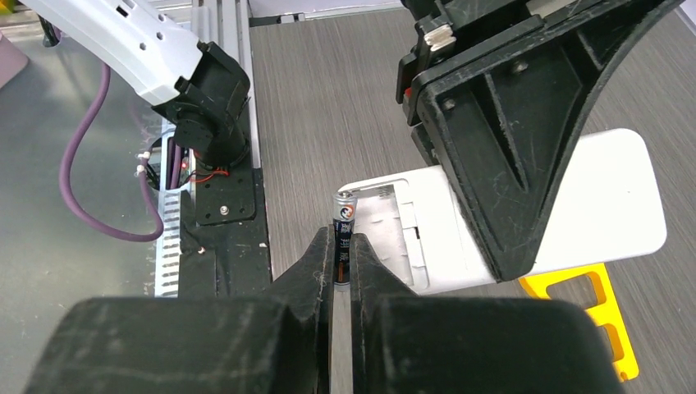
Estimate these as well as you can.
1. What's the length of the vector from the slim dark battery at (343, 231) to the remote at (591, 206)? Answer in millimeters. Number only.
102
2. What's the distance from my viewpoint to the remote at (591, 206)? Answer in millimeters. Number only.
144
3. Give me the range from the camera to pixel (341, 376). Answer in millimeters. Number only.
358
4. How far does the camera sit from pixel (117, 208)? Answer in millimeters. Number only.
428
